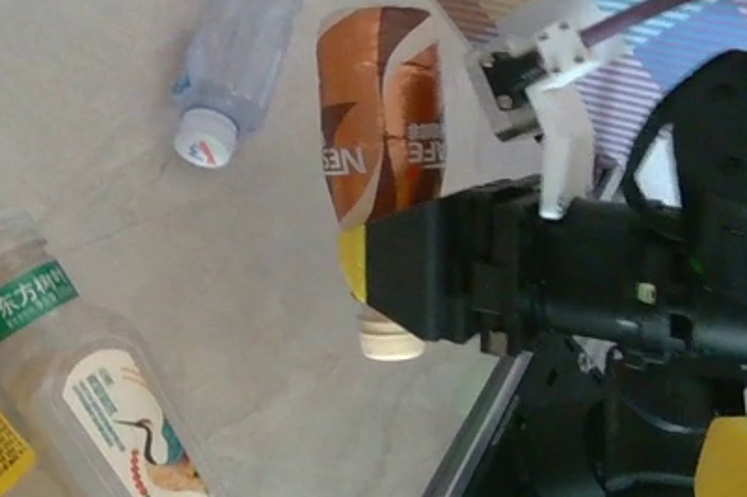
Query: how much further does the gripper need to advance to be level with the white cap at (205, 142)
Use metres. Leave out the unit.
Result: 0.294
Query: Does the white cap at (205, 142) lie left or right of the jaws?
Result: left
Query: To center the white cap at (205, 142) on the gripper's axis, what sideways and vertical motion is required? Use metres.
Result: left by 0.063, down by 0.080
